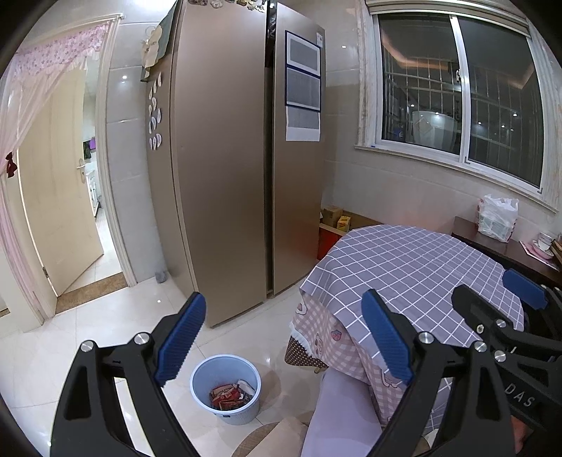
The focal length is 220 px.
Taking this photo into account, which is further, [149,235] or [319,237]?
[319,237]

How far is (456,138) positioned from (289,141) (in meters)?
1.164

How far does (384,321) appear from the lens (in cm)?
8.5

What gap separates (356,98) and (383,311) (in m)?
1.684

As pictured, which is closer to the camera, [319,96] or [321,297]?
[321,297]

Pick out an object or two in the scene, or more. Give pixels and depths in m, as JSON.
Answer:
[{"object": "purple checked cloth", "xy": [414, 274], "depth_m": 0.414}, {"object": "pale blue bin", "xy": [226, 388], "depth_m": 0.689}, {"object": "tall bronze fridge", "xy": [224, 158], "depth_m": 0.821}, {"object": "white tiled floor", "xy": [116, 327], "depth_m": 0.948}]

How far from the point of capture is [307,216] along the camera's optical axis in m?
1.334

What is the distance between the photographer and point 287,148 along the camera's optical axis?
1.022m

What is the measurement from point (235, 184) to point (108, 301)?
1286 mm

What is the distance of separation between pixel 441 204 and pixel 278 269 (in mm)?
1138

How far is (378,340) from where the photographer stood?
0.290 ft

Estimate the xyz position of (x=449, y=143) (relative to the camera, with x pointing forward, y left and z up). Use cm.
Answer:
(106.1, -114.3, 62.7)

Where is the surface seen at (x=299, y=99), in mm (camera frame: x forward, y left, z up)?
(961, -84, 698)

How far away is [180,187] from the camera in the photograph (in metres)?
0.731

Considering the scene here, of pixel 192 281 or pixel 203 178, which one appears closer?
pixel 203 178

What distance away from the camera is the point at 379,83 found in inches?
48.26

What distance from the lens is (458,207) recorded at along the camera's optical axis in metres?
1.025

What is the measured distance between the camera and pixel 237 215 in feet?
3.151
